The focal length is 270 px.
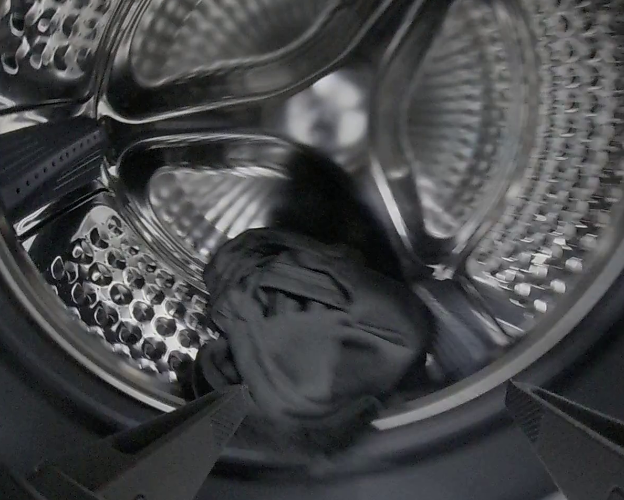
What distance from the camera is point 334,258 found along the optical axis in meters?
0.209

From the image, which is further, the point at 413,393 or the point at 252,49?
the point at 252,49

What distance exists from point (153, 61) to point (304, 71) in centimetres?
16.1

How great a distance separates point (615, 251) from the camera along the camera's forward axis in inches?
3.43

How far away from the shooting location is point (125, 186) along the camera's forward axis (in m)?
0.290

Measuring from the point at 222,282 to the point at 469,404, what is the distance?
181 mm

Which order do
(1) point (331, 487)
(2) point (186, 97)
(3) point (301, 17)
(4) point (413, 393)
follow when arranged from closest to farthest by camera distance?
1. (1) point (331, 487)
2. (4) point (413, 393)
3. (3) point (301, 17)
4. (2) point (186, 97)

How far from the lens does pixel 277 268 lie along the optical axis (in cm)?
19.1

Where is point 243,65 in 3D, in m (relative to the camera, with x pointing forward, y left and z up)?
(0.232, 0.072, 0.173)

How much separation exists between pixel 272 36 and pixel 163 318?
296 mm

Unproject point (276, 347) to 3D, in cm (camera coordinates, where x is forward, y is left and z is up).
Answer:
(12.0, 1.7, -4.3)

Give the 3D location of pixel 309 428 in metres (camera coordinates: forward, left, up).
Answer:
(0.121, 0.004, -0.088)

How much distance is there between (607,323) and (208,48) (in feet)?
1.228

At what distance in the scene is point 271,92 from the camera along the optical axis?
0.793 feet

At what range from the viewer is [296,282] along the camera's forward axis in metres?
0.184

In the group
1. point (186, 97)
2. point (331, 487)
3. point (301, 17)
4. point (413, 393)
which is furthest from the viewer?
point (186, 97)

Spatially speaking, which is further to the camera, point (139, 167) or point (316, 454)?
point (139, 167)

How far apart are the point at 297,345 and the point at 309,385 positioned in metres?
0.020

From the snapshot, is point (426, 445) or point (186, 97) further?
point (186, 97)

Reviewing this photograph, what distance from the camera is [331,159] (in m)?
0.276

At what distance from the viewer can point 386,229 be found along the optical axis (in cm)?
31.0

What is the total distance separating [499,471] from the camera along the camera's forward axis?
0.292 ft

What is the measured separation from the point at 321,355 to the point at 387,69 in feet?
0.822
